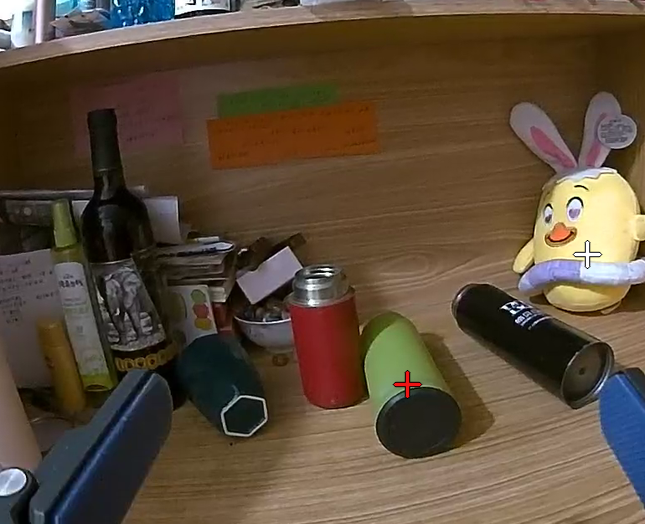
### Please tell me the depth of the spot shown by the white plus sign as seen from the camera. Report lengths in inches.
Close to 20.9 inches.

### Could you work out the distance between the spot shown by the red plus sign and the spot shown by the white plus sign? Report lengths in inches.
The distance is about 11.8 inches.

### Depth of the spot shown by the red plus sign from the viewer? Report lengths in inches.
The camera is 15.0 inches from the spot shown by the red plus sign.

